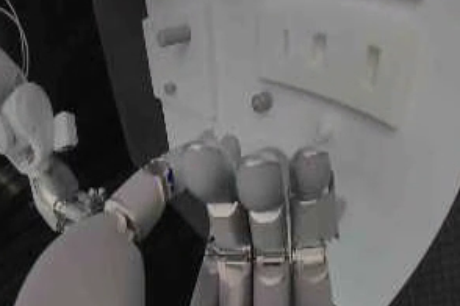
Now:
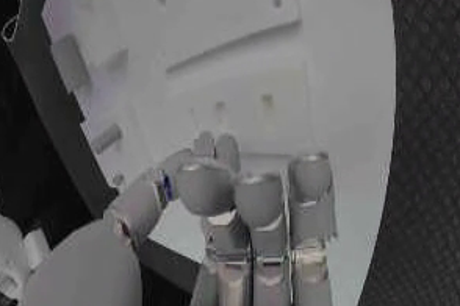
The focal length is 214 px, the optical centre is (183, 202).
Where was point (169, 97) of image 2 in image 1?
[261, 12]
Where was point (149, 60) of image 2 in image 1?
out of view
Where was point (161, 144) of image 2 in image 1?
[234, 60]
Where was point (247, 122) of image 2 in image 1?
[345, 67]
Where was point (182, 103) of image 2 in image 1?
[275, 22]
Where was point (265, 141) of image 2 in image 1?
[357, 94]
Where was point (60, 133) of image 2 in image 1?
[112, 30]
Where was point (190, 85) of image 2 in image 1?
[290, 6]
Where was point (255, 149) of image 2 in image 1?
[344, 99]
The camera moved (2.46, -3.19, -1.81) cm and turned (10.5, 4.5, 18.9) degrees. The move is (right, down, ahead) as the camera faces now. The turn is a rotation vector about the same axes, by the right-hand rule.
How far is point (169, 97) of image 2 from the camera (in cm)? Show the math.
Same point in image 1: (261, 12)
Lens distortion: too large to triangulate
Depth ~ 18.0 cm
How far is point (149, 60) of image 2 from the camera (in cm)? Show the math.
Same point in image 1: out of view, so can't triangulate
Depth ~ 17.3 cm
